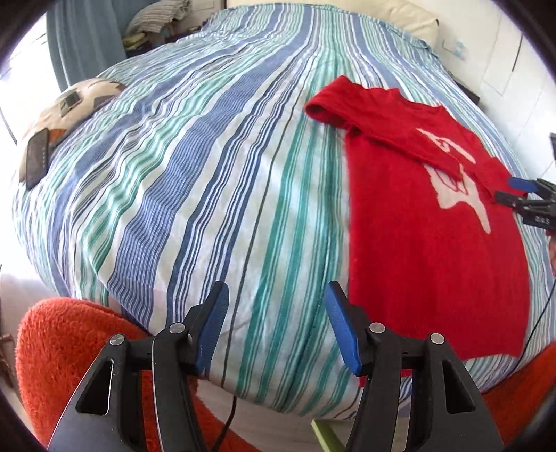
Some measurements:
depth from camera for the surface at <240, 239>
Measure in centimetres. 18.1
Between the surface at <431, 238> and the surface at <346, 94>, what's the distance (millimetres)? 244
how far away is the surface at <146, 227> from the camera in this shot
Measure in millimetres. 184
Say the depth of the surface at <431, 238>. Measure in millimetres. 173
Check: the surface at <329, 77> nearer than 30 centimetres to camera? no
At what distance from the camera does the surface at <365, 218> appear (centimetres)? 19.0
